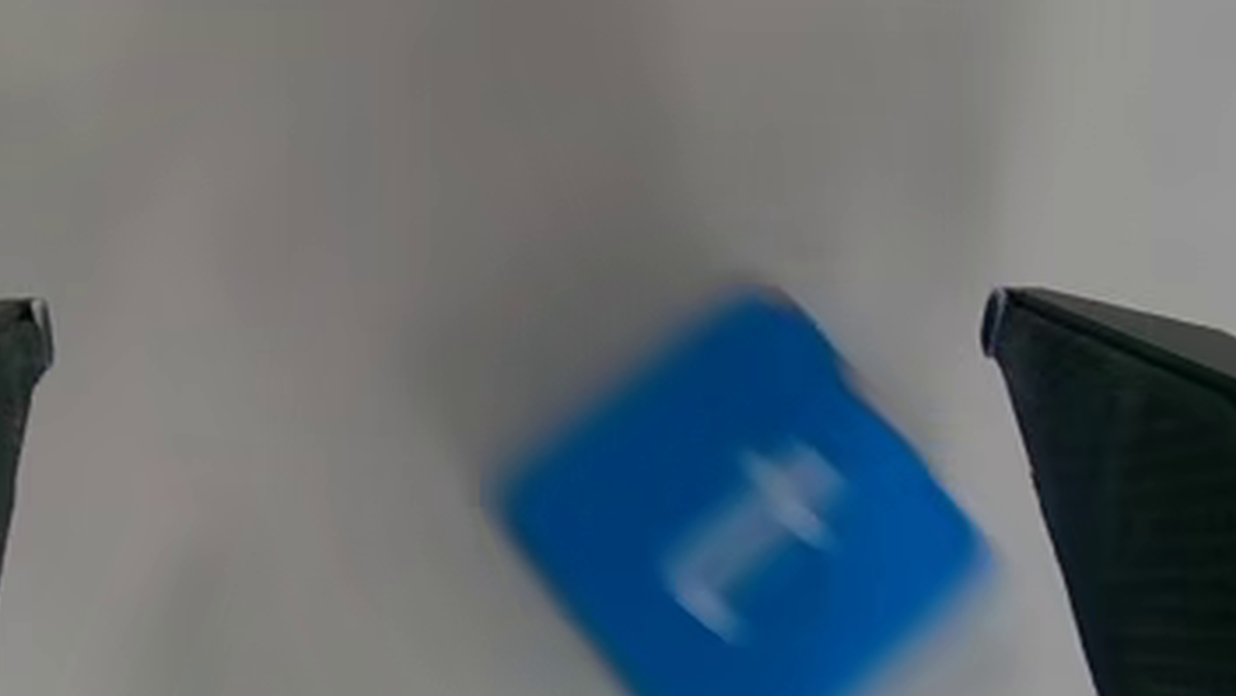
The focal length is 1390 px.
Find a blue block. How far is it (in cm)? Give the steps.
Pixel: (733, 522)
Endpoints: (624, 384), (861, 687)
Apparent span = sqrt((861 - 624)^2 + (687 - 384)^2) = 385 px
Physical span ≈ 3.1 cm
Depth = focal length * physical span / apparent span = 1390 * 3.1 / 385 = 11.2 cm
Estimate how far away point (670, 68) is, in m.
0.139
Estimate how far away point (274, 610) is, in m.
0.117
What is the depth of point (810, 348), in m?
0.122
